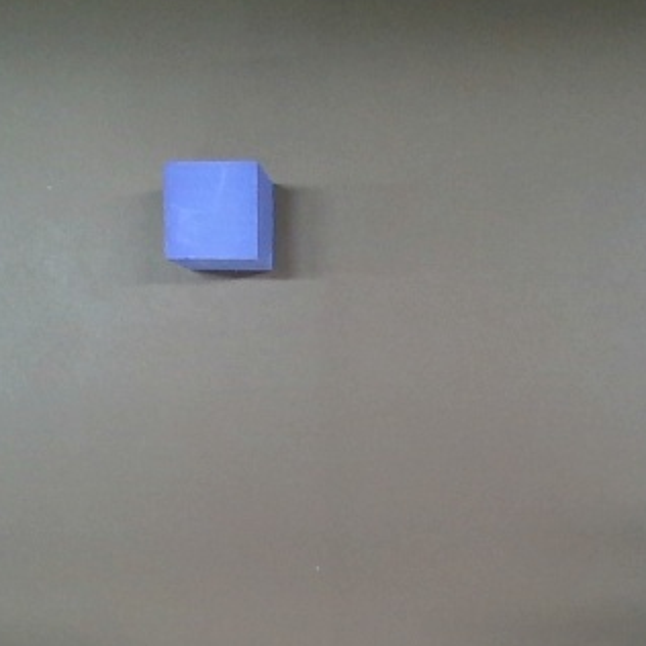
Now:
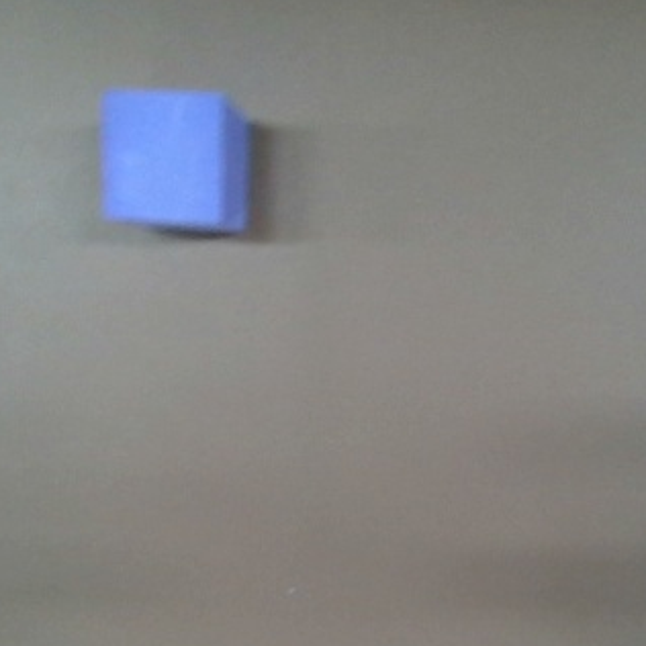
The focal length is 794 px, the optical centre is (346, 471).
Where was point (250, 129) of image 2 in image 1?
[276, 190]
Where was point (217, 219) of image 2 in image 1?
[255, 259]
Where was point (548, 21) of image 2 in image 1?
[508, 100]
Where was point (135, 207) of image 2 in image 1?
[191, 249]
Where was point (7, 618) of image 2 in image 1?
[74, 604]
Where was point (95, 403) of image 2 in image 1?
[151, 415]
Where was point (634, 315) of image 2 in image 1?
[591, 325]
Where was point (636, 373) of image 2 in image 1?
[596, 372]
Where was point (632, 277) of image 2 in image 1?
[587, 294]
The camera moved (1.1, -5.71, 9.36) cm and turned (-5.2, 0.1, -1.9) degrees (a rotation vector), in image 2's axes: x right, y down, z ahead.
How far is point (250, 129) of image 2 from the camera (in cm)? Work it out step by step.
Same point in image 1: (276, 190)
Lens distortion: small
Corrected for the turn = (276, 190) rotated by (5.2, -0.1, 1.9) degrees = (283, 104)
Parallax in x = 283 - 250 = 33 px
Pixels from centre = 283 - 346 = -63 px
Depth = (focal length · move right - pixels from centre · move ahead) / parallax = (794 · 1.1 - (-63) · 9.36) / 33 = (873.4 - (-589.68)) / 33 = 1463.08 / 33 = 44.3 cm
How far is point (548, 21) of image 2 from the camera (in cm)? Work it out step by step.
Same point in image 1: (508, 100)
Lens distortion: small
Corrected for the turn = (508, 100) rotated by (5.2, -0.1, 1.9) degrees = (528, 14)
Parallax in x = 528 - 548 = -20 px
Pixels from centre = 528 - 346 = 182 px
Depth = (focal length · move right - pixels from centre · move ahead) / parallax = (794 · 1.1 - 182 · 9.36) / (-20) = (873.4 - 1703.52) / (-20) = -830.12 / (-20) = 41.5 cm
